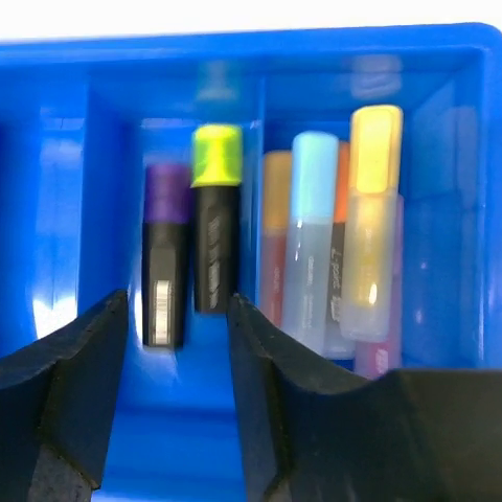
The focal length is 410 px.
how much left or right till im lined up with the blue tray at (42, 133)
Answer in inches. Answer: 3.5 in to the left
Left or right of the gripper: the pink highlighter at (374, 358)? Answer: right
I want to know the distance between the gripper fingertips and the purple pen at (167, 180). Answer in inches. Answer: 3.9 in
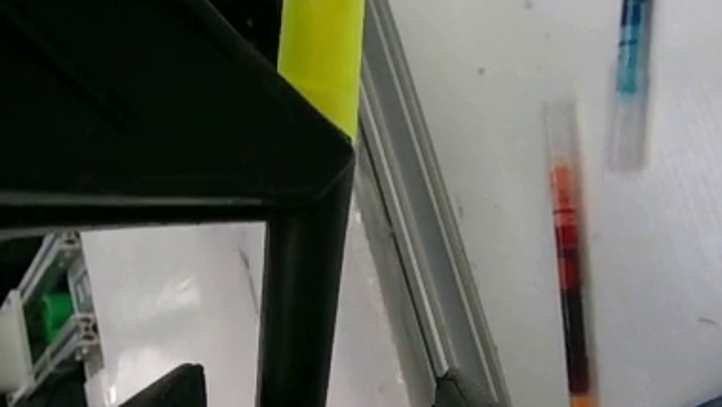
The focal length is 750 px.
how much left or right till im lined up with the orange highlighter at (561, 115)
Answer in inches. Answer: 3.9 in to the right
